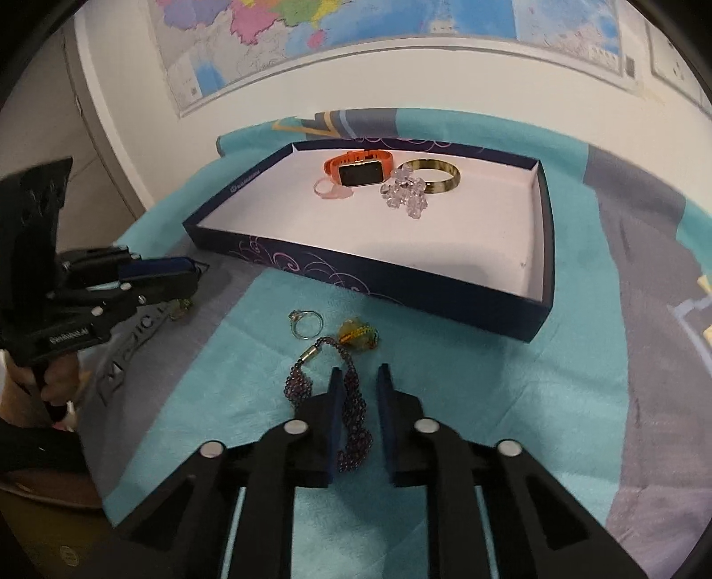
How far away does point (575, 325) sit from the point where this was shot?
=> The depth is 12.0 centimetres.
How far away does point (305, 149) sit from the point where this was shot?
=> The depth is 30.7 centimetres.
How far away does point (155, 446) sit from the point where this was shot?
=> The depth is 11.9 centimetres.
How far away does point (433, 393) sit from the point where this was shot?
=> The depth is 11.9 centimetres.
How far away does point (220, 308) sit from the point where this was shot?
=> The depth is 18.0 centimetres.
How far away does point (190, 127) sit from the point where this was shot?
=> The depth is 51.2 centimetres.
